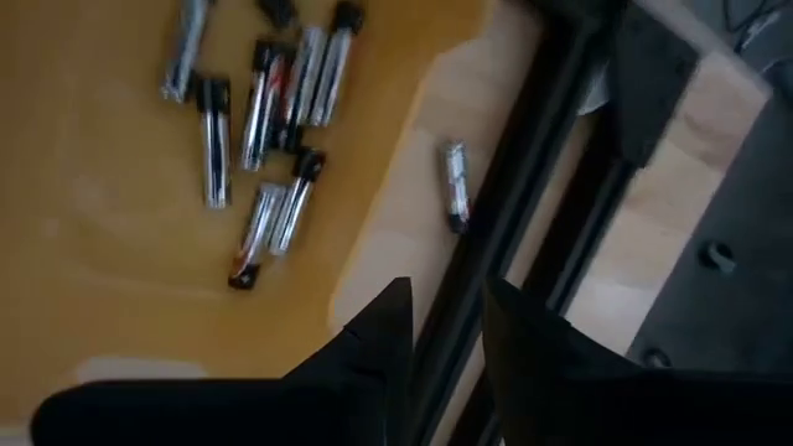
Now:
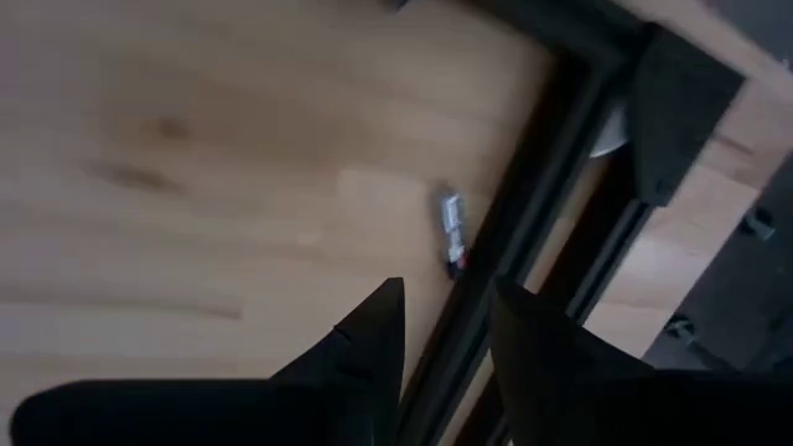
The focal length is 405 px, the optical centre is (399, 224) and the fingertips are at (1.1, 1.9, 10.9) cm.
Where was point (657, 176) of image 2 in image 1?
[637, 135]
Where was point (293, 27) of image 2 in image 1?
out of view
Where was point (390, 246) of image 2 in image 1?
[400, 196]
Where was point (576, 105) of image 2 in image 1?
[565, 63]
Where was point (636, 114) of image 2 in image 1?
[616, 75]
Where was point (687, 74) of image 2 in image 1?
[655, 41]
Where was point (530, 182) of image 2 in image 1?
[527, 136]
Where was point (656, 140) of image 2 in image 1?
[633, 100]
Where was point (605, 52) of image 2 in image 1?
[587, 15]
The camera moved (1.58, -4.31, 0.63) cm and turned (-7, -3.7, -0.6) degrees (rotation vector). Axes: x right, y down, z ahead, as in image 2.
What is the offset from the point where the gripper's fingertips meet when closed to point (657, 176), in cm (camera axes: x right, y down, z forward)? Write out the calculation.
In image 1: (637, 135)
Lens distortion: small
With the camera's turn undone = (637, 135) rotated by (7, 3.7, 0.6) degrees = (684, 79)
Disparity in y = 79 - 176 = -97 px
Pixels from centre = 79 - 224 = -145 px
Depth = (focal length * move down - pixels from centre * move ahead) / disparity = (405 * (-4.31) - (-145) * 0.63) / (-97) = (-1745.55 - (-91.35)) / (-97) = -1654.2 / (-97) = 17.1 cm
Right of the camera = (x - centre x) * depth / focal length = (657 - 399) * 17.1 / 405 = 10.9 cm
Down from the camera = (y - centre y) * depth / focal length = (176 - 224) * 17.1 / 405 = -2.0 cm
From the fingertips = (right, down, depth) - fingertips = (10.9, -2.0, 17.1) - (1.1, 1.9, 10.9) = (9.8, -3.9, 6.2) cm
Between the fingers? no
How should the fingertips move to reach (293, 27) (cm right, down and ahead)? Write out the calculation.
In image 1: out of view, so can't triangulate
Depth by eye: about 11.9 cm
Right of the camera = (x - centre x) * depth / focal length = (293 - 399) * 11.9 / 405 = -3.1 cm
Down from the camera = (y - centre y) * depth / focal length = (27 - 224) * 11.9 / 405 = -5.8 cm
From the fingertips = (right, down, depth) - fingertips = (-3.1, -5.8, 11.9) - (1.1, 1.9, 10.9) = (-4.2, -7.7, 1.0) cm
Between the fingers? no
